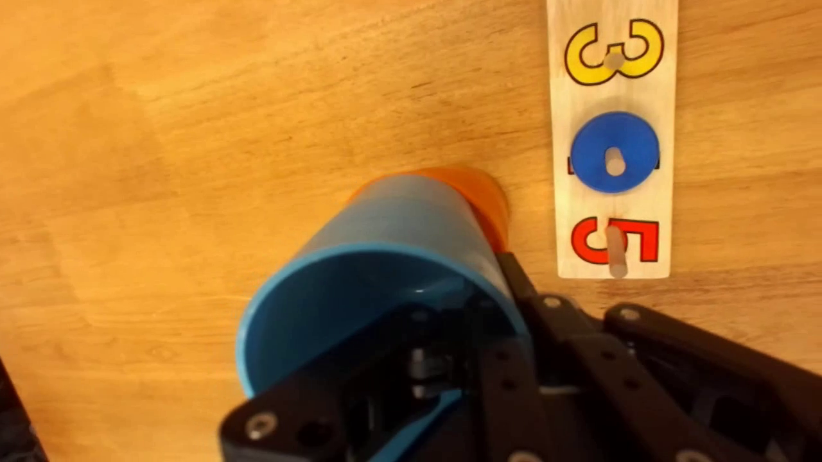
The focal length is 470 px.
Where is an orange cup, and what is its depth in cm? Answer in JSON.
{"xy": [487, 195], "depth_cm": 23.4}
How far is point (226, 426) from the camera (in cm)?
8.3
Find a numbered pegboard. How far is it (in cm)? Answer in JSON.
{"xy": [612, 97], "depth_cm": 22.2}
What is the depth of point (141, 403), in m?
0.44
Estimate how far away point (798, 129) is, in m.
0.21
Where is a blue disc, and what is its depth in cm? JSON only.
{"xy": [593, 153], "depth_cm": 22.3}
